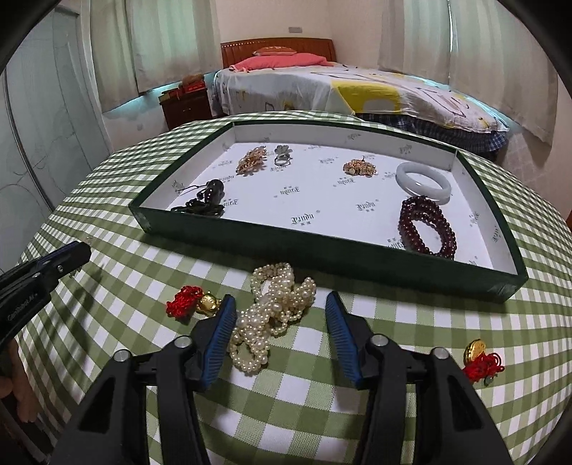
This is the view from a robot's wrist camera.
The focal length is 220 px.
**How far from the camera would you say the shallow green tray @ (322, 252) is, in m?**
0.123 meters.

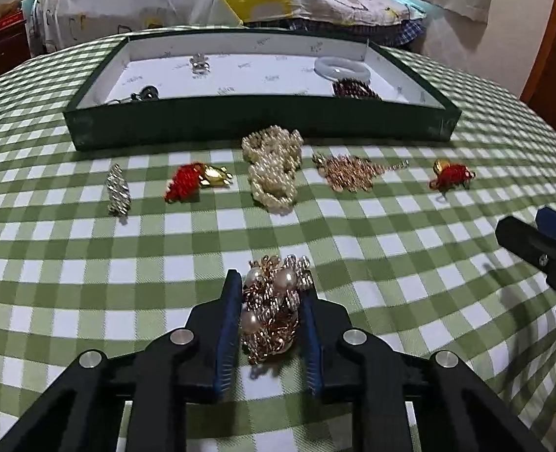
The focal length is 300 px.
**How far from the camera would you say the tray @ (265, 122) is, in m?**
0.204 meters.

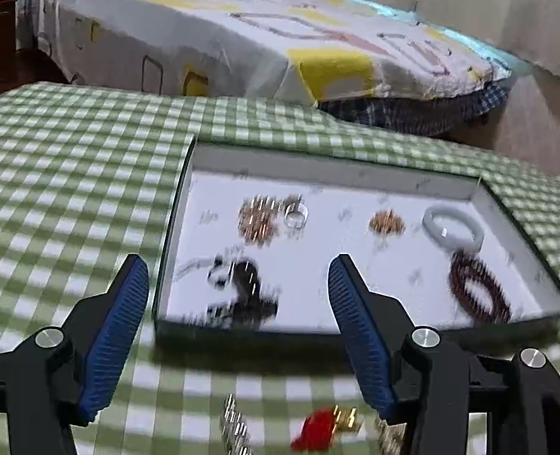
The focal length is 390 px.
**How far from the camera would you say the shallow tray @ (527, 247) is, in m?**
0.327 meters.

